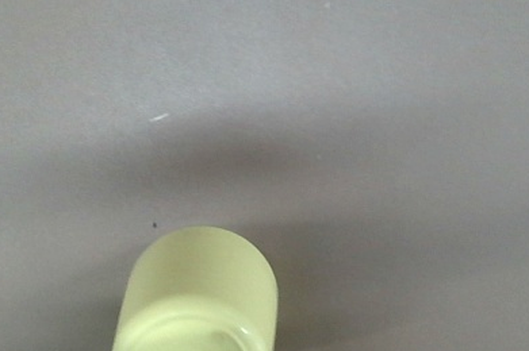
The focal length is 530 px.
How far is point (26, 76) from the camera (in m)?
0.242
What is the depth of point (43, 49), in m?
0.239
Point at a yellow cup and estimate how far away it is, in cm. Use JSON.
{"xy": [196, 324], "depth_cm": 17.9}
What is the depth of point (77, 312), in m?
0.267
